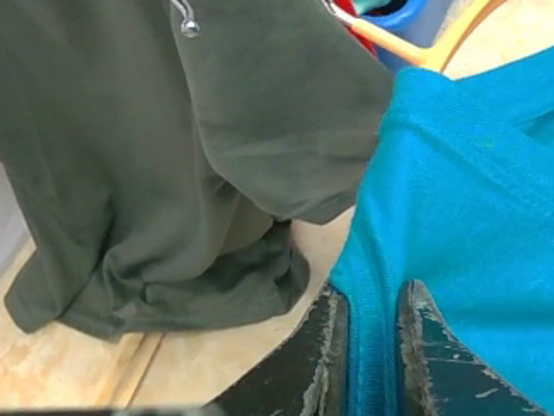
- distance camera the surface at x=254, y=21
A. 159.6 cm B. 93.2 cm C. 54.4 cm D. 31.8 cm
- D
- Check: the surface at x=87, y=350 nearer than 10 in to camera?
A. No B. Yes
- A
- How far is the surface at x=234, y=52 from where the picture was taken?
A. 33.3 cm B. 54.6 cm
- A
